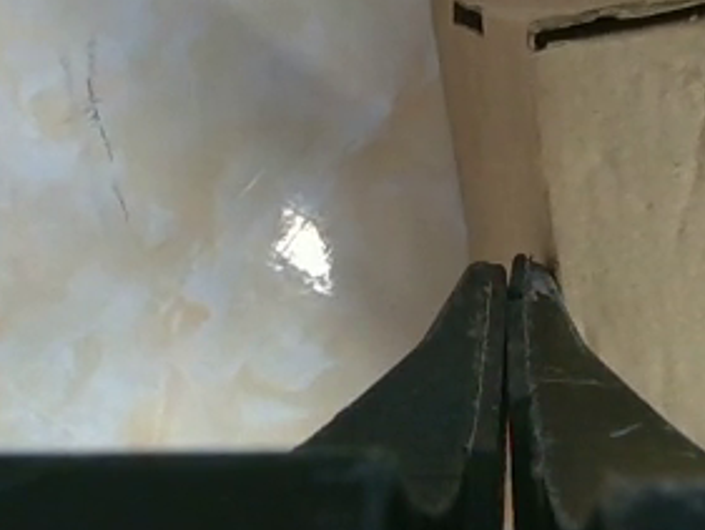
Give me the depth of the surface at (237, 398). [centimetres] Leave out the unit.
22.3

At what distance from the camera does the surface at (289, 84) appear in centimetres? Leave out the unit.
20.6

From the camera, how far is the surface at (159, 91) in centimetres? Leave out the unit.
20.0

